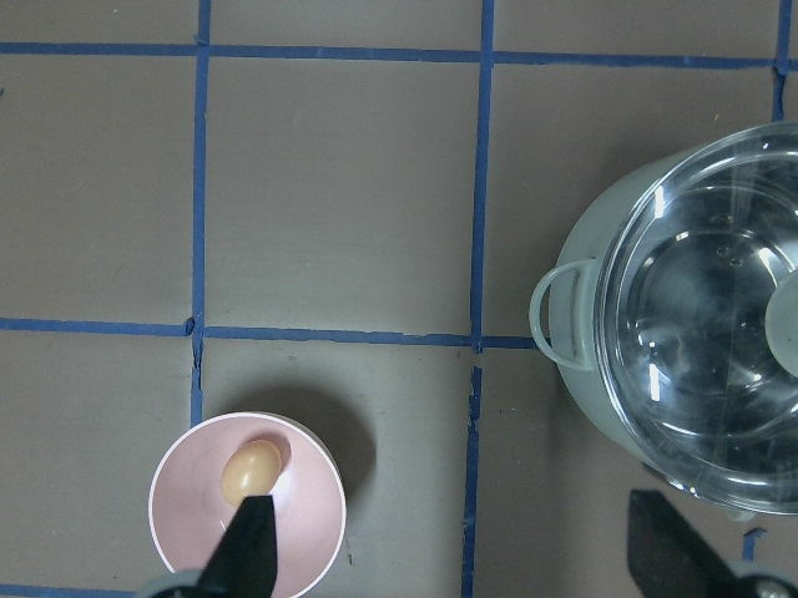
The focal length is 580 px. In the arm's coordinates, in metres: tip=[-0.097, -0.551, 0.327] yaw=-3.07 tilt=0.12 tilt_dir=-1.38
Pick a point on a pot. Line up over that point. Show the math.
Pot: pixel (671, 285)
Going straight down, the gripper lands at: (426, 369)
Offset right in the image ≈ 0.190 m
Offset up in the image ≈ 0.066 m
Image right, in the arm's axes = (cos(yaw), sin(yaw)) = (cos(-3.07), sin(-3.07)) = (-0.997, -0.072)
Image up, in the arm's axes = (-sin(yaw), cos(yaw)) = (0.072, -0.997)
Move = offset right × image right + offset up × image up = 0.190 × (-0.997, -0.072) + 0.066 × (0.072, -0.997) = (-0.185, -0.079) m
New position = tip + move = (-0.097, -0.551) + (-0.185, -0.079) = (-0.282, -0.630) m
Length of the move = √((-0.185)² + (-0.079)²) = 0.201 m
Lined up to begin with (within 0.02 m)? 0.201 ≥ 0.02, so no
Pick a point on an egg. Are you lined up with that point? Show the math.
Egg: pixel (251, 474)
Going straight down, the gripper lands at: (426, 369)
Offset right in the image ≈ -0.142 m
Offset up in the image ≈ -0.076 m
Image right, in the arm's axes = (cos(yaw), sin(yaw)) = (cos(-3.07), sin(-3.07)) = (-0.997, -0.072)
Image up, in the arm's axes = (-sin(yaw), cos(yaw)) = (0.072, -0.997)
Move = offset right × image right + offset up × image up = -0.142 × (-0.997, -0.072) + (-0.076) × (0.072, -0.997) = (0.136, 0.086) m
New position = tip + move = (-0.097, -0.551) + (0.136, 0.086) = (0.039, -0.465) m
Length of the move = √(0.136² + 0.086²) = 0.161 m
Lined up (within 0.02 m)? 0.161 ≥ 0.02, so no
